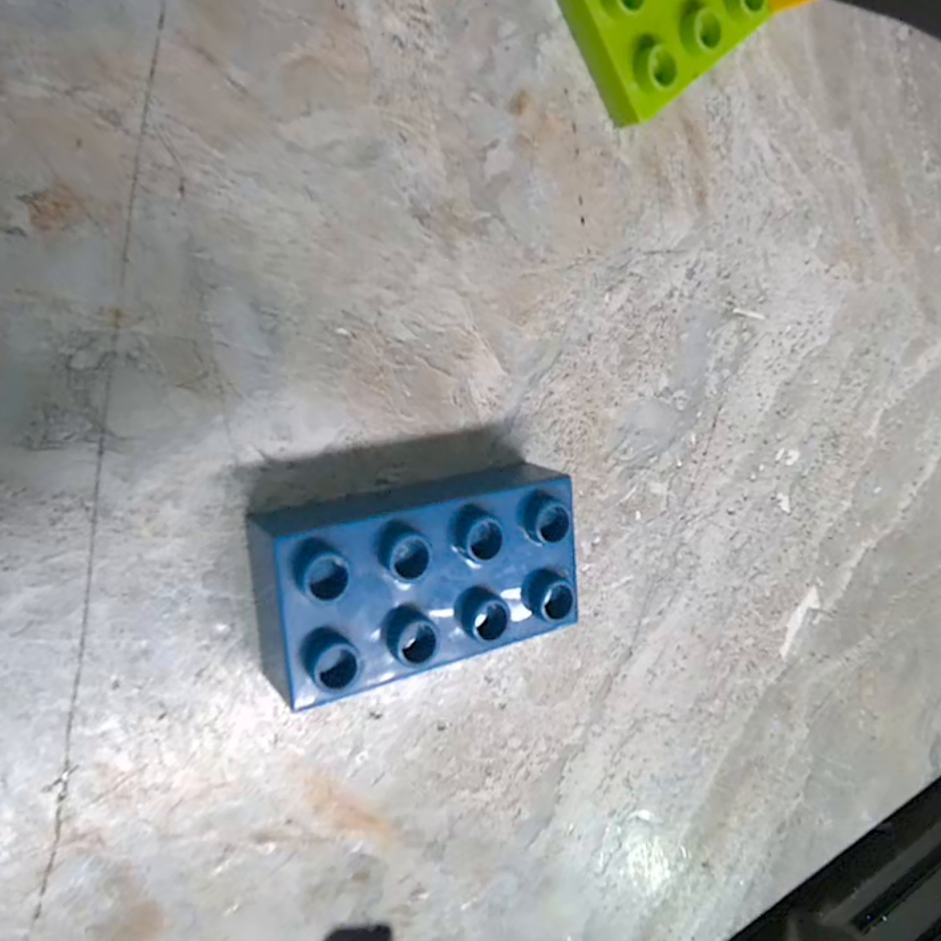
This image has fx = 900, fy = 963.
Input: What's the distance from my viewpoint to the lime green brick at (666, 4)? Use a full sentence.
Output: Seen from the camera, the lime green brick at (666, 4) lies at a depth of 19.6 cm.
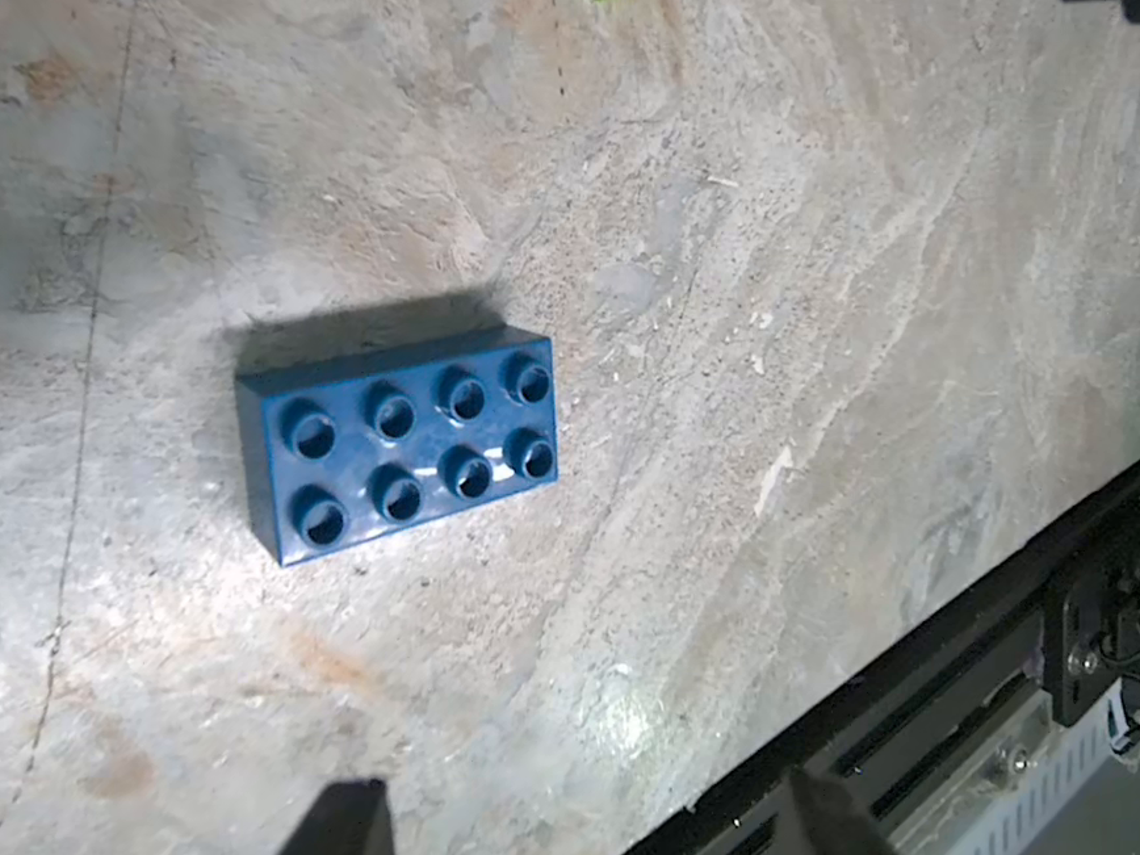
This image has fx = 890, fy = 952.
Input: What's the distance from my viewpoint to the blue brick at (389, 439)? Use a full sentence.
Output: Seen from the camera, the blue brick at (389, 439) lies at a depth of 16.9 cm.
